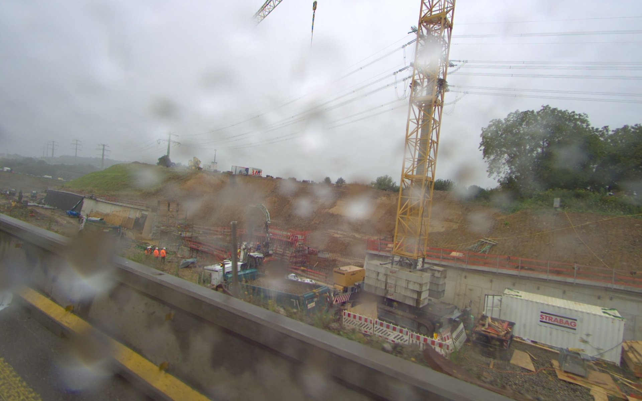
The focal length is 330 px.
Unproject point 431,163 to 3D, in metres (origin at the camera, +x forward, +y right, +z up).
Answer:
(21.84, 7.24, 2.94)

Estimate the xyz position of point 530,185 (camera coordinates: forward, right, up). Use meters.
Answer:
(47.95, 30.27, 3.30)

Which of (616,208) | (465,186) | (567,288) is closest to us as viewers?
(567,288)

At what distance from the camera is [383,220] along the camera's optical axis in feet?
201

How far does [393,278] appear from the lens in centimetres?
2098

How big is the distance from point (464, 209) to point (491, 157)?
27.7ft

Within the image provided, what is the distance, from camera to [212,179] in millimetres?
2664

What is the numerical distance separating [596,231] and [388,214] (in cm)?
3300

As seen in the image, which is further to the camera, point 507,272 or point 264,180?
point 507,272

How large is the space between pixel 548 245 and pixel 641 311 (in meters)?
9.23

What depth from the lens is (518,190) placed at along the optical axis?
162 feet

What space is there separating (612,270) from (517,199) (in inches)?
896

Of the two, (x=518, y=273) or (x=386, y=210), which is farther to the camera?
(x=386, y=210)

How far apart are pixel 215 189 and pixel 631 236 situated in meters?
40.5

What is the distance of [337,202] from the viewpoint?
229 ft

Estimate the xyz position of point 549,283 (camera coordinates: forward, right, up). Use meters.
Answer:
(26.74, 18.42, -5.79)

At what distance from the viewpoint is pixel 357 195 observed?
2735 inches

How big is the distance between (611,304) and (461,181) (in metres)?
33.2

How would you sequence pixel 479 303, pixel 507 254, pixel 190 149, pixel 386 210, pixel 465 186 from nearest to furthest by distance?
pixel 190 149 → pixel 479 303 → pixel 507 254 → pixel 465 186 → pixel 386 210

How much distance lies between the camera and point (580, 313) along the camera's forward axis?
64.0 feet

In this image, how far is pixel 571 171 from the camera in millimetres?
44565

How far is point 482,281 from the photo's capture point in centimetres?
2940

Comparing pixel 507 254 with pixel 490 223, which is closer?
pixel 507 254
